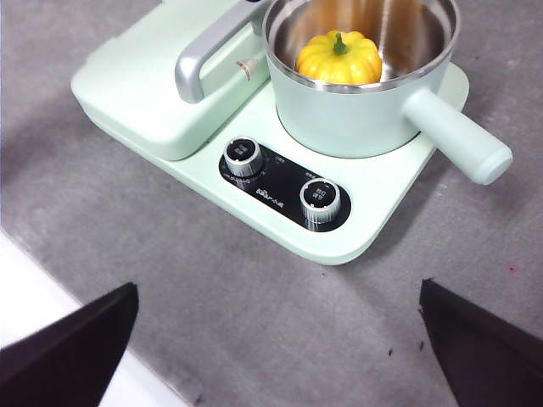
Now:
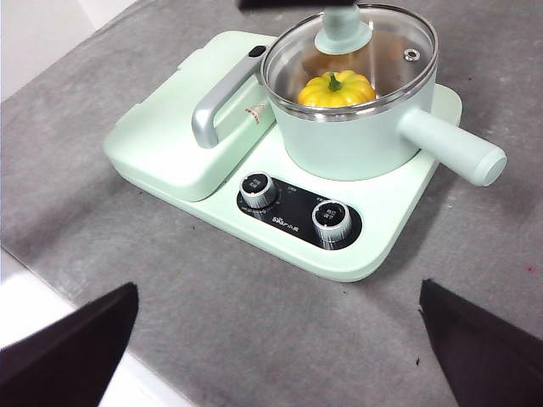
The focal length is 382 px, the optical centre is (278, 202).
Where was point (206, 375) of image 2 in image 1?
[172, 345]
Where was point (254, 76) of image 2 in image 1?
[250, 24]
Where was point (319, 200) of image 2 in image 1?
[308, 176]
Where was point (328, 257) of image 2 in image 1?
[312, 238]
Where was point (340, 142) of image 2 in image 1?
[340, 117]
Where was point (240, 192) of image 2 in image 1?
[223, 156]
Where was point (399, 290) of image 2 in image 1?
[378, 277]
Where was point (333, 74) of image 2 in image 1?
[340, 34]
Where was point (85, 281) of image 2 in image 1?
[45, 232]
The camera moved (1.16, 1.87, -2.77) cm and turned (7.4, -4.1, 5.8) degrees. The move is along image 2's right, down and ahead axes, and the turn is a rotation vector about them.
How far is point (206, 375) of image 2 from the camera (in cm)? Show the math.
In image 1: (172, 345)
Lens distortion: small
Corrected for the turn = (172, 345) rotated by (-7.4, 4.1, -5.8) degrees = (213, 411)
Shift in y = 411 - 375 = 36 px
Pixels from centre = 411 - 202 = 209 px
Depth = (focal length * move down - pixels from centre * move ahead) / shift = (382 * 1.87 - 209 * (-2.77)) / 36 = (714.34 - (-578.93)) / 36 = 1293.27 / 36 = 35.9 cm
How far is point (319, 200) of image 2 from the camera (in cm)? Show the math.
In image 1: (308, 176)
Lens distortion: small
Corrected for the turn = (308, 176) rotated by (-7.4, 4.1, -5.8) degrees = (335, 221)
Shift in y = 221 - 200 = 21 px
Pixels from centre = 221 - 202 = 19 px
Depth = (focal length * move down - pixels from centre * move ahead) / shift = (382 * 1.87 - 19 * (-2.77)) / 21 = (714.34 - (-52.63)) / 21 = 766.97 / 21 = 36.5 cm
